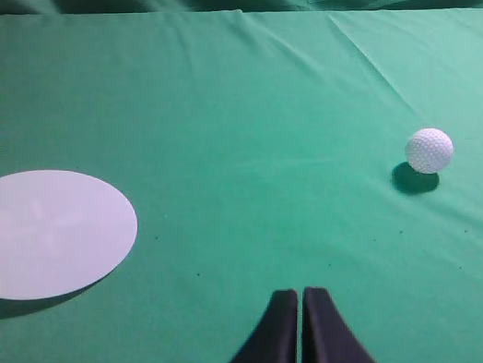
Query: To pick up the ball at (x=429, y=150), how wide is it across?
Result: 3.9 cm
